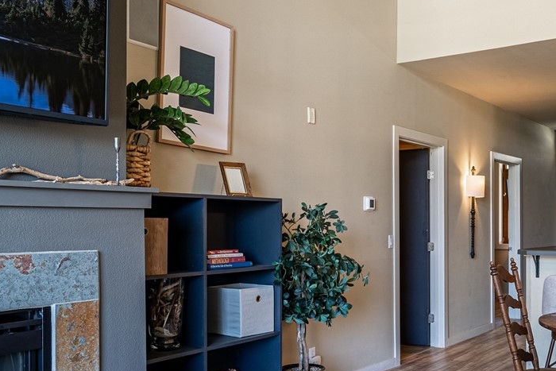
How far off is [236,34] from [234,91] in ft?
1.14

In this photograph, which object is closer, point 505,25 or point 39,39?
point 39,39

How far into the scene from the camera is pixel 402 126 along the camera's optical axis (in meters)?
5.70

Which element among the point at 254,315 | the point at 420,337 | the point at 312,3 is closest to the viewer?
the point at 254,315

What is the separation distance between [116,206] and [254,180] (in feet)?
5.58

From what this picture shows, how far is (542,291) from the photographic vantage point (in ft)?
14.6

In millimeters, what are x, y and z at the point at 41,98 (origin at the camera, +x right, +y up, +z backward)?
(-774, 282, -2205)

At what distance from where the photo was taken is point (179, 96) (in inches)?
140

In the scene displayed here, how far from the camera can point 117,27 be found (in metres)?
2.48

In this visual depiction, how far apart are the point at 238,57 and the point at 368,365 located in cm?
255

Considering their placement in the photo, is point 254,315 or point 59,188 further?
point 254,315

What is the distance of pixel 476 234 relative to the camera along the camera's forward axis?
705cm

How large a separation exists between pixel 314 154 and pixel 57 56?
252 centimetres

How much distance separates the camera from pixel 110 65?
2.47 m

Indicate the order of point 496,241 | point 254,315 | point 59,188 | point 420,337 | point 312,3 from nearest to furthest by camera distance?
point 59,188 < point 254,315 < point 312,3 < point 420,337 < point 496,241

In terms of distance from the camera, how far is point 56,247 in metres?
2.22

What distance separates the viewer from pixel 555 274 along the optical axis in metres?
4.92

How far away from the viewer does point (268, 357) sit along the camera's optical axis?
12.2 feet

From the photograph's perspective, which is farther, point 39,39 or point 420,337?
point 420,337

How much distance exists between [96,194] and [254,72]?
1988 millimetres

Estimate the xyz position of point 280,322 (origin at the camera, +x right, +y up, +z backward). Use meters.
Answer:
(0.02, -0.78, -3.65)

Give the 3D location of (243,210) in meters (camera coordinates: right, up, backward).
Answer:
(-0.20, -0.15, -3.86)

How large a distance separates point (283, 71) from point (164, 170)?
1.28 meters
